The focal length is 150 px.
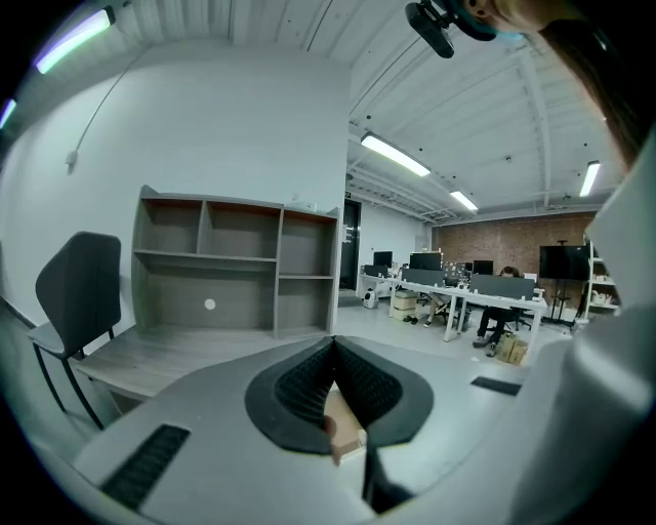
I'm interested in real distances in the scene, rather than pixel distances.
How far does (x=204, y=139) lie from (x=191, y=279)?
2.265 ft

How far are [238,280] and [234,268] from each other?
0.061 metres

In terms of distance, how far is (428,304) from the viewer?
370.4 centimetres

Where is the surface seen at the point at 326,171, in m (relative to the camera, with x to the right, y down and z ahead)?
(-0.019, -0.500, 0.791)

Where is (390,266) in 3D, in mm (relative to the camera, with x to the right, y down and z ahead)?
(1245, 94, 3084)

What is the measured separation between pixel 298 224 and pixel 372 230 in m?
3.473

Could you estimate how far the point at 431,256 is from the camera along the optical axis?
7.256 feet

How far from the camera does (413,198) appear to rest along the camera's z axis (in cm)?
328.0

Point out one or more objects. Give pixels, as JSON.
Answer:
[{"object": "chair", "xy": [75, 291]}]

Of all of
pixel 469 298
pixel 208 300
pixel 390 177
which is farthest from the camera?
pixel 390 177

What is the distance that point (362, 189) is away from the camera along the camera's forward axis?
3.469m

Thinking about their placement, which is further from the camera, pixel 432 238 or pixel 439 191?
pixel 432 238

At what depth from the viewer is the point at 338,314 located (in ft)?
9.713

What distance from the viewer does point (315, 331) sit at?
2.353ft

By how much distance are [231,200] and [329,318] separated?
26.40 inches

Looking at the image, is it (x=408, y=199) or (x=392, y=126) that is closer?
(x=392, y=126)

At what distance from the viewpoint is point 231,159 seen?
593 mm

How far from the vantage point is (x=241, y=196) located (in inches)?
24.80
